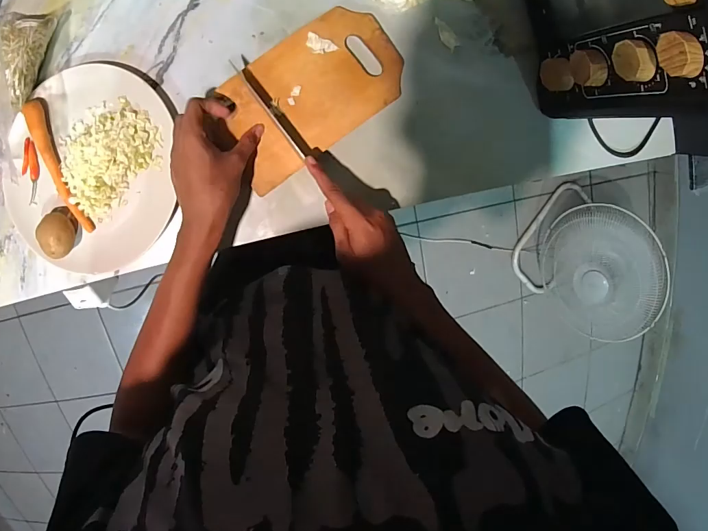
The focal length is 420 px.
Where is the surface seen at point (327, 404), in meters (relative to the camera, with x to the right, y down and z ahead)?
(-0.017, 0.090, 0.264)

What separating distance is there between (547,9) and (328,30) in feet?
0.906

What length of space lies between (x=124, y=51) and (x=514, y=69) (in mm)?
502

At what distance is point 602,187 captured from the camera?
1664 millimetres

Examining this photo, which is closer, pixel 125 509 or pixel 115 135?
pixel 125 509

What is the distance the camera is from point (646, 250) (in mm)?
1120

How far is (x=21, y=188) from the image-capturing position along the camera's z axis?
40.9 centimetres

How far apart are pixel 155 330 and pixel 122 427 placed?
10.7 centimetres

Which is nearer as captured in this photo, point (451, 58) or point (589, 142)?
point (451, 58)

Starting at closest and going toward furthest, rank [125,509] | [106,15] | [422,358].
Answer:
[125,509] → [422,358] → [106,15]

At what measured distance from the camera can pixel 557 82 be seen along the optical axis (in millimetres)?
428

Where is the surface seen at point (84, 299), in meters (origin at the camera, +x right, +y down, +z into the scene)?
(-0.450, 0.058, 0.602)

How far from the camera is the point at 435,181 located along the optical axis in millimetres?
527

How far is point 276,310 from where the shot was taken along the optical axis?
0.378m

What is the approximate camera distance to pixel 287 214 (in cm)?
49.7

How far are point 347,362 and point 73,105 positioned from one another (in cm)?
43.6

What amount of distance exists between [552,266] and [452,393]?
135.1 cm

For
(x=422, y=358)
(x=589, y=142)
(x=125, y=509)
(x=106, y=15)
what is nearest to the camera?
(x=125, y=509)

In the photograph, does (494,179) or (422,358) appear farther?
(494,179)

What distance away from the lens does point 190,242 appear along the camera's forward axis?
389 mm

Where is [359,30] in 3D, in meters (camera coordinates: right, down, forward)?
(0.009, -0.276, 0.440)

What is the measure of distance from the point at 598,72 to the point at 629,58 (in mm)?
66

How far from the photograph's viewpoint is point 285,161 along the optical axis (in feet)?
1.538
